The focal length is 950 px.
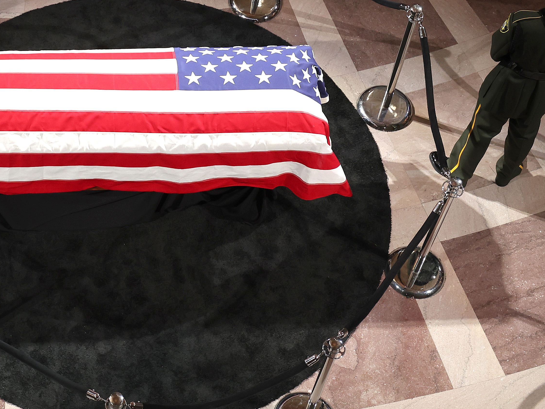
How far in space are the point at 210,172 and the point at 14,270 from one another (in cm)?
118

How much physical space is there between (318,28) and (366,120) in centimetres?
78

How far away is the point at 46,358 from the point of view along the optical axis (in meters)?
4.64

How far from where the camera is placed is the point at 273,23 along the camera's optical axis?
617 centimetres

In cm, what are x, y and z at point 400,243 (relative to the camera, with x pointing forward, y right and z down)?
(538, 69, 21)

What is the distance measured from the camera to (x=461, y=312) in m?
5.19

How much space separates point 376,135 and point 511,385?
1654 millimetres

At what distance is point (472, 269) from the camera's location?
537 cm

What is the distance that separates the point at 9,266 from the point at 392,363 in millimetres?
2037

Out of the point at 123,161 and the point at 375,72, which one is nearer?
the point at 123,161

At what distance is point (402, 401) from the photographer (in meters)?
4.85

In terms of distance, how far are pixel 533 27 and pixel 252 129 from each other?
1.44m

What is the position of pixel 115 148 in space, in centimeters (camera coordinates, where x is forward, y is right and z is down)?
(449, -75, -27)

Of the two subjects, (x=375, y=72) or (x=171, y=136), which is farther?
(x=375, y=72)

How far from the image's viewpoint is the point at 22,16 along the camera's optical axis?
19.4 ft

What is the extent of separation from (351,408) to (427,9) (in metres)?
2.86

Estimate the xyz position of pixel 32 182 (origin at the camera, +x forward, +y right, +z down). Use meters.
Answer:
(4.54, -1.17, -0.11)

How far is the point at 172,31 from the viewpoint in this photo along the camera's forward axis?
5.97 metres

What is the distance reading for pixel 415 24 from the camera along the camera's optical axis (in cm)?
527

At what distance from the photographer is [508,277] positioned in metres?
5.35

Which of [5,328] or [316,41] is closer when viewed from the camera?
[5,328]
